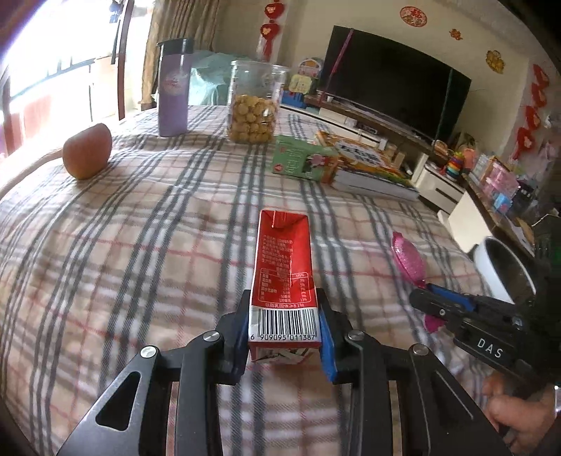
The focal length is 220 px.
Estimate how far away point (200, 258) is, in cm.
16.3
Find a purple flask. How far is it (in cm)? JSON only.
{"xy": [178, 78], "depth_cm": 27.1}
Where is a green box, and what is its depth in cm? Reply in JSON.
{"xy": [298, 159], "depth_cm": 27.5}
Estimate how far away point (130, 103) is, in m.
1.453
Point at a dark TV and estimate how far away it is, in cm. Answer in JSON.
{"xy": [382, 75], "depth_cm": 117.8}
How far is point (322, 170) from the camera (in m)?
0.286
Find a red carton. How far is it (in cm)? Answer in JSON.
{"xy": [283, 304], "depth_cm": 9.7}
